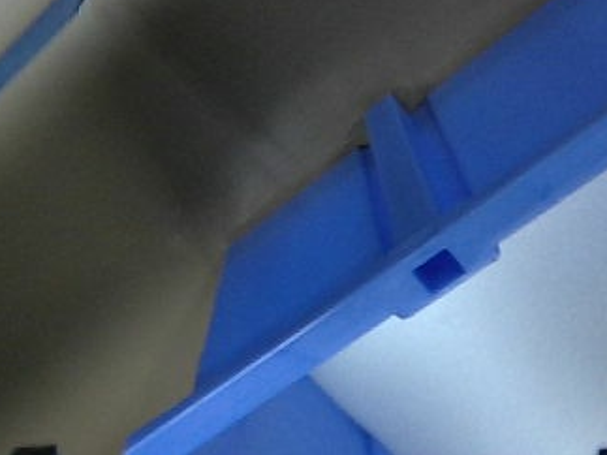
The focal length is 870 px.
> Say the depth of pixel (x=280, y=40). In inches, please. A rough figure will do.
12 inches
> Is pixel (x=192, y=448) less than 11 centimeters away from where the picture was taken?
no
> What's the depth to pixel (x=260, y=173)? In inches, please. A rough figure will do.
13 inches
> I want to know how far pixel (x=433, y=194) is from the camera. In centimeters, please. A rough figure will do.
23 centimeters
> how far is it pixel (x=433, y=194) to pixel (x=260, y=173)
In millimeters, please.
108 millimeters
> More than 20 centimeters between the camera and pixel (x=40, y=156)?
yes
